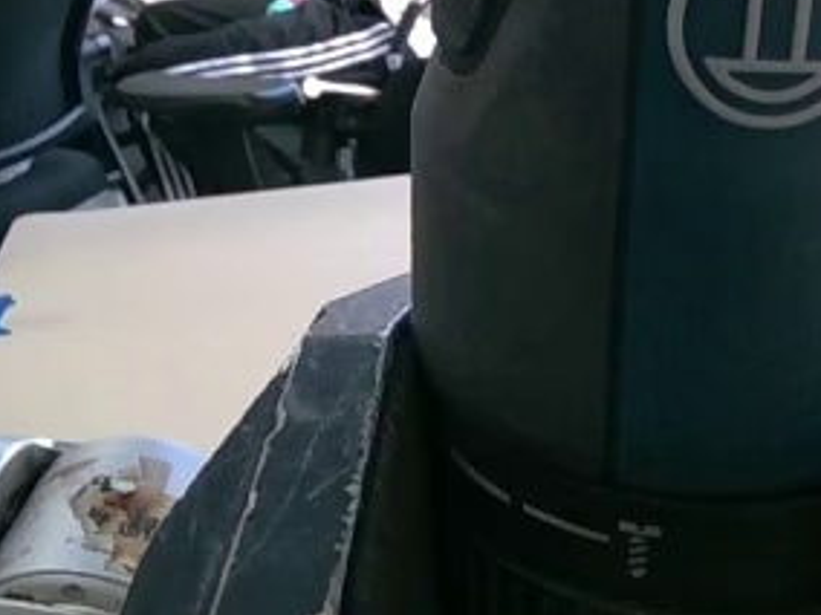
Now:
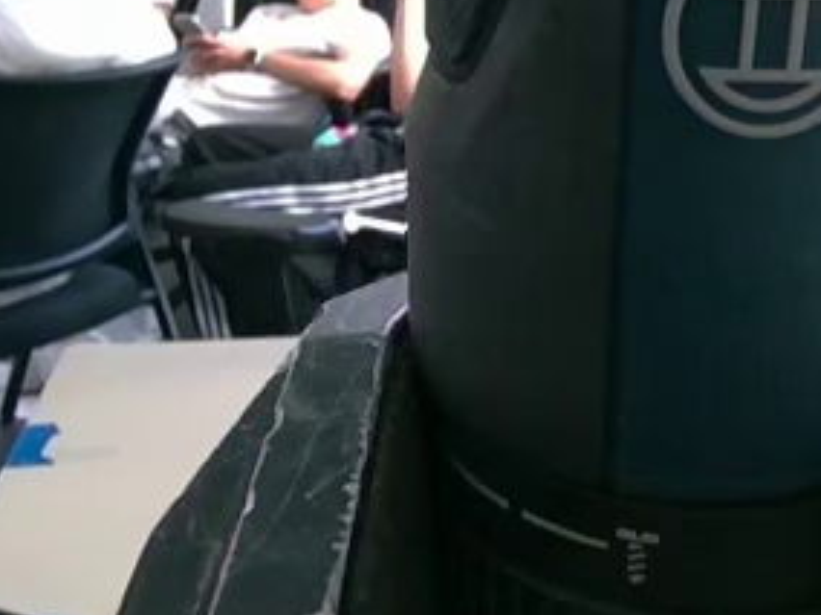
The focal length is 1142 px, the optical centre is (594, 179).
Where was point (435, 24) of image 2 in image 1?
on the gripper
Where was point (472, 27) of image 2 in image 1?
on the gripper
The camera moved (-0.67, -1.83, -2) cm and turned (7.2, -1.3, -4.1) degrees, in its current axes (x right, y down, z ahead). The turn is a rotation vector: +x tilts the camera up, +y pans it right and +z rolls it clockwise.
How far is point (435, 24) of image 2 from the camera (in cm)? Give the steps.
Same point in image 1: it moves with the camera, so can't triangulate
Depth ~ 6.8 cm
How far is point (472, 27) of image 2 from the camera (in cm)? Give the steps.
Same point in image 1: it moves with the camera, so can't triangulate
Depth ~ 6.5 cm
